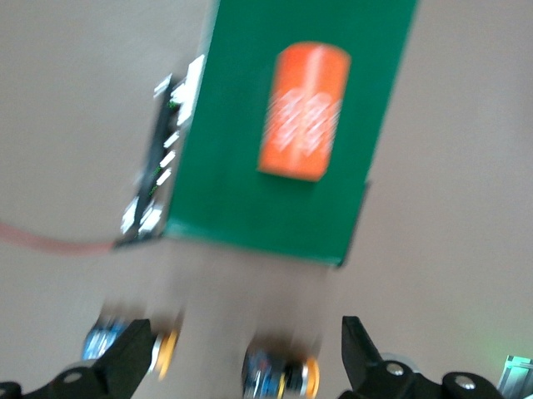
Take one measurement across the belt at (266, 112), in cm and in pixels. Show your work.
True size ~ 14.3 cm
Opposite edges: (198, 96), (377, 138)
Apparent size = sqrt((377 - 198)**2 + (138 - 96)**2) = 184 px
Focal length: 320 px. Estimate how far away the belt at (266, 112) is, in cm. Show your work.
Depth = focal length * true size / apparent size = 320 * 14.3 / 184 = 24.9 cm
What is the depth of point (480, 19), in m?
0.339
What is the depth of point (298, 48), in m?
0.224
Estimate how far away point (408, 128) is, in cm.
34.4
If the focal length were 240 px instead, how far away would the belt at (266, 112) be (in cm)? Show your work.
Depth = focal length * true size / apparent size = 240 * 14.3 / 184 = 18.7 cm
